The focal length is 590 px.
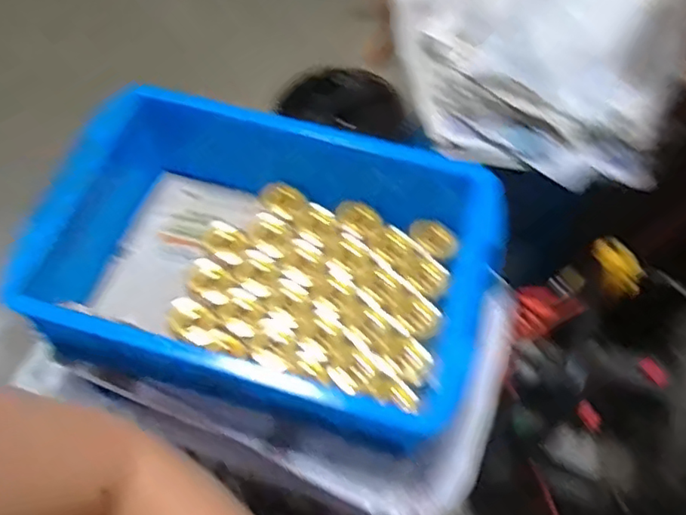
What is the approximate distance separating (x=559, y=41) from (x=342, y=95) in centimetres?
47.6

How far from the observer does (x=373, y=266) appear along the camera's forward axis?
0.538 metres

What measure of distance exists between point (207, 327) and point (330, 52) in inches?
58.27

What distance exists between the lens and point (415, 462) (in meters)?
0.470

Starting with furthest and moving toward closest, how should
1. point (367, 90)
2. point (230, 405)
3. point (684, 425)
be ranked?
point (367, 90) > point (684, 425) > point (230, 405)

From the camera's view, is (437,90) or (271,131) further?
(437,90)

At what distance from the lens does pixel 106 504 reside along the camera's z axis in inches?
11.30

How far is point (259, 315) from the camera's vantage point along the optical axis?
0.511 m

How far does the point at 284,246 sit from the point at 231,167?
0.109 m

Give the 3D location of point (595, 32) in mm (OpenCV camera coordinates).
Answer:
(374, -333, 910)

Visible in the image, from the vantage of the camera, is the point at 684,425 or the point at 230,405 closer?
the point at 230,405

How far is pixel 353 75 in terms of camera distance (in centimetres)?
124.4

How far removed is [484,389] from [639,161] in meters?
0.439

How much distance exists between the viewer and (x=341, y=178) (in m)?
0.585

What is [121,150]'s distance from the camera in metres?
0.530

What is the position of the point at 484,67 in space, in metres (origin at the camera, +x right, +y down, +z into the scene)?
(0.183, -0.247, 0.794)

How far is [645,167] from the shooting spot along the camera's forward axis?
762 mm

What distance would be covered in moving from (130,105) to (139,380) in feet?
0.772

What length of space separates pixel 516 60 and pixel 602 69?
140 millimetres

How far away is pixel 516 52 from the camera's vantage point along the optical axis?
0.844 m

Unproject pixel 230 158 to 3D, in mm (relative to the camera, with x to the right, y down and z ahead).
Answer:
(-111, -97, 583)

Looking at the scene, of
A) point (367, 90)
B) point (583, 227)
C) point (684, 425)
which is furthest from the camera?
point (367, 90)

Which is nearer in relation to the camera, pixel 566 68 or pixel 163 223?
pixel 163 223
